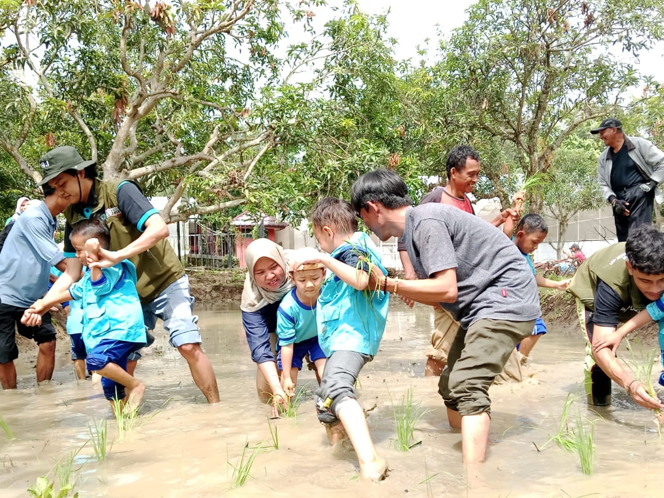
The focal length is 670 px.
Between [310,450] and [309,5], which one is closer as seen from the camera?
[310,450]

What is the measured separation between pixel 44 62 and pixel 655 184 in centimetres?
1018

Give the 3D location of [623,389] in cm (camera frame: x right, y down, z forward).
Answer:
(233, 113, 540)

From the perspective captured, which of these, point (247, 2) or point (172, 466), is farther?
point (247, 2)

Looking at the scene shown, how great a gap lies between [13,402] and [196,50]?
956 cm

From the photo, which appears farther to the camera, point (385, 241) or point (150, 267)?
point (150, 267)

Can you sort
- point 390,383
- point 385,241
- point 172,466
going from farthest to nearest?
point 390,383 > point 385,241 > point 172,466

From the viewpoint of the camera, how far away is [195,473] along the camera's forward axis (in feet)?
9.94

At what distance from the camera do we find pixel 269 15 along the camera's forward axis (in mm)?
11925

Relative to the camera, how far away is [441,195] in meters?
5.09

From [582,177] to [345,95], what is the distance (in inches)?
777

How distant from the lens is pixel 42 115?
11312 mm

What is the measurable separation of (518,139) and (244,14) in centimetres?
656

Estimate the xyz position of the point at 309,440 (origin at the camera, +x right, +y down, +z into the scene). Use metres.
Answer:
(-0.12, 1.08, 3.69)

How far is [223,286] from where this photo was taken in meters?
17.7

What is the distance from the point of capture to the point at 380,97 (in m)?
12.5

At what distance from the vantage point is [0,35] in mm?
10732

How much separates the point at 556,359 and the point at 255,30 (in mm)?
8190

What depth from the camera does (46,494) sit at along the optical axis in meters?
2.27

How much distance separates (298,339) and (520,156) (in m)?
11.8

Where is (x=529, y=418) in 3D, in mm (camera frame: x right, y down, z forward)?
(1287, 1106, 4359)

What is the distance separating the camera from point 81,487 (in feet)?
9.39

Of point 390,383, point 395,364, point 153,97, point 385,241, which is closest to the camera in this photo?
point 385,241
